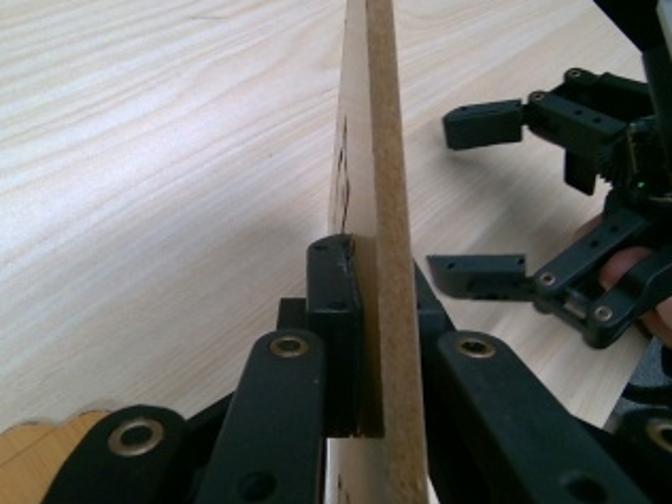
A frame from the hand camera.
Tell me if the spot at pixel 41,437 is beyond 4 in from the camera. Yes.
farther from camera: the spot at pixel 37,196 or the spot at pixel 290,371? The spot at pixel 37,196.
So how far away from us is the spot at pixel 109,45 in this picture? 8.5 in.
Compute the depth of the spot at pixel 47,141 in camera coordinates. 7.4 in.
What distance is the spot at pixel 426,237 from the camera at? 9.6 in.
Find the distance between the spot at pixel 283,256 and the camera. 8.2 in.
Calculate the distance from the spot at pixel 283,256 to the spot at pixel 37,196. 4.1 in.
